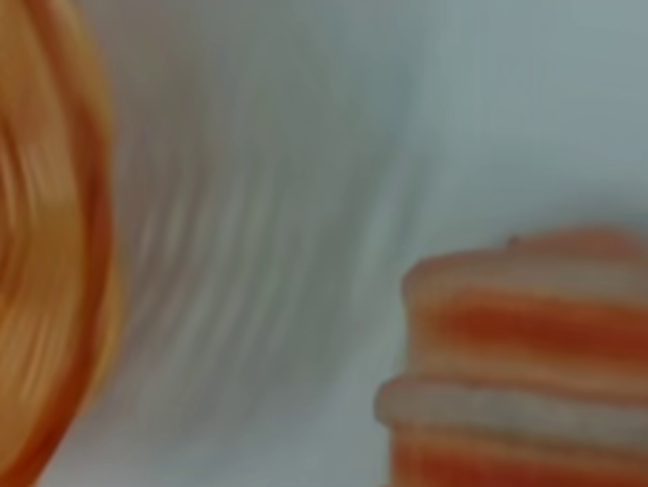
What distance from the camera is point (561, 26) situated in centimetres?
20.0

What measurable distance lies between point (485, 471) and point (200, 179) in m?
0.071

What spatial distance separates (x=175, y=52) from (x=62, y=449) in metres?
0.068

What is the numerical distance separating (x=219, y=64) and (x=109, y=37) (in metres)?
0.019

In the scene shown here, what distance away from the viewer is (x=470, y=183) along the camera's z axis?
202 millimetres

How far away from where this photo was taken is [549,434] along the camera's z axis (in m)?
0.164

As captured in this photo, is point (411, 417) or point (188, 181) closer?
point (411, 417)

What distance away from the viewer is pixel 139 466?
0.208 metres

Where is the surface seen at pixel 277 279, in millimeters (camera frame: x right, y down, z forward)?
(-7, 6, 205)

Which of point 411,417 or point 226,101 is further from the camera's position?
point 226,101

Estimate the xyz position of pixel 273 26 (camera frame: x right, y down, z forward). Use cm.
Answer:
(-0.8, -3.5, 20.6)

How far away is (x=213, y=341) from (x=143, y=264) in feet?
0.056

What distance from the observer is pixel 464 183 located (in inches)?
7.95

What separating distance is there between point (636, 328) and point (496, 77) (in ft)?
0.164

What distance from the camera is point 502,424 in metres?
0.166

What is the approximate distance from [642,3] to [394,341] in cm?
6.4

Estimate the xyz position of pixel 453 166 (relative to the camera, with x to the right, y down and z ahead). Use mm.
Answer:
(20, -12, 202)

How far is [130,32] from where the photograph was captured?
0.210 meters

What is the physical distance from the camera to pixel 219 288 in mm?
206

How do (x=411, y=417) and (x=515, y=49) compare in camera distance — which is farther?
(x=515, y=49)

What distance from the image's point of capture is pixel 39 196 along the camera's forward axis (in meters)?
0.203
